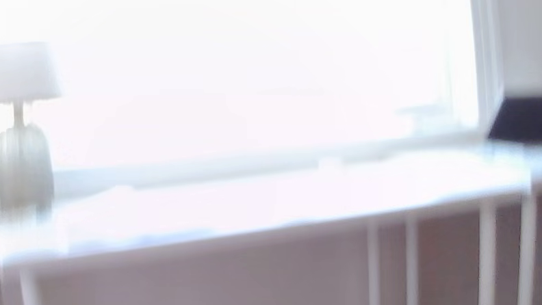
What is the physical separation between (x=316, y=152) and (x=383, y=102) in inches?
10.88

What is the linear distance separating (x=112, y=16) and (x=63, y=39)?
143 mm

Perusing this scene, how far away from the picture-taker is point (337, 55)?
2.418m

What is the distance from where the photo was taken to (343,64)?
2423 millimetres

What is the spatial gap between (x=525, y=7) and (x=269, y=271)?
129.5 centimetres

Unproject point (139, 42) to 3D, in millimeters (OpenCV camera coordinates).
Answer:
(-337, -290, 2162)

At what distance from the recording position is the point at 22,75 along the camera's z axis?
75.68 inches

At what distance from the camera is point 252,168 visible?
90.78 inches

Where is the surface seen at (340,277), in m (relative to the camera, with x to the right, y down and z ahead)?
(0.193, 0.342, 2.308)

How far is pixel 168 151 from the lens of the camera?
2.208m

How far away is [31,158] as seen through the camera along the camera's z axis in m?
1.857

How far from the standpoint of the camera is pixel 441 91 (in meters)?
2.588

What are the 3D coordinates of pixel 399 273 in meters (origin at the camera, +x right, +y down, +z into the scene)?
(0.371, 0.342, 2.374)

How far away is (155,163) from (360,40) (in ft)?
2.352

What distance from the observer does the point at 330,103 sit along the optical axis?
2409mm

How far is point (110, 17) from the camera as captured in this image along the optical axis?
6.986ft
